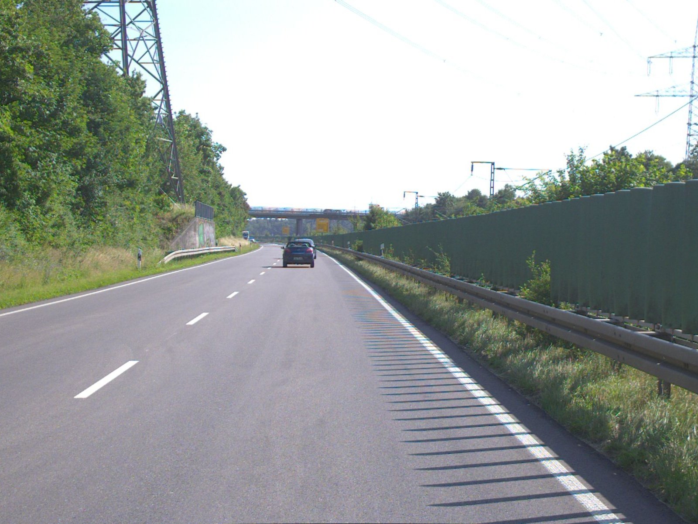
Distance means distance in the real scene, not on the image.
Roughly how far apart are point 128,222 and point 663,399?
66297 mm

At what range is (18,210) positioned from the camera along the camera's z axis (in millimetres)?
49732

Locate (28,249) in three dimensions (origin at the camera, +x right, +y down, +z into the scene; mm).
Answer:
(-10372, -384, 48323)

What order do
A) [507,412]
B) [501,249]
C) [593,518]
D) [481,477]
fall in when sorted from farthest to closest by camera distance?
1. [501,249]
2. [507,412]
3. [481,477]
4. [593,518]

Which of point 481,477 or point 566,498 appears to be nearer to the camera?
point 566,498

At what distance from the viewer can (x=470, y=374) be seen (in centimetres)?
1697

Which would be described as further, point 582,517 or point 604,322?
point 604,322

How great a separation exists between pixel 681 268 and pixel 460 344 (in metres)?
9.53

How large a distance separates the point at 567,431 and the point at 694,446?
7.31ft

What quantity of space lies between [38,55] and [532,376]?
81.6 feet

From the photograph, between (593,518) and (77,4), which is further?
(77,4)

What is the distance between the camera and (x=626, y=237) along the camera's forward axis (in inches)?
574

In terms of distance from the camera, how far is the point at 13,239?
47795 mm

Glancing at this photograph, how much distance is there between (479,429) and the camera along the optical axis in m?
12.1

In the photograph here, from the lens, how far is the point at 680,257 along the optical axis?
12.3m

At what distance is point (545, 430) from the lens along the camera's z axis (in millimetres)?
11993

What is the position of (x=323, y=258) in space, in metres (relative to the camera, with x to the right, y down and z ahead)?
(-1.28, -0.20, 76.33)

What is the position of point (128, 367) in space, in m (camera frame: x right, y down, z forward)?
(-2.59, 1.23, 17.61)

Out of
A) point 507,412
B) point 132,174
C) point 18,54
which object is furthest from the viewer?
point 132,174

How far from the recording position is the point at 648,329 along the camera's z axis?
13.6 m

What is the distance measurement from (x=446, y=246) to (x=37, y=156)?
19188 mm

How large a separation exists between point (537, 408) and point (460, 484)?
444 cm

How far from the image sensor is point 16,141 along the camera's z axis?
51.8 m
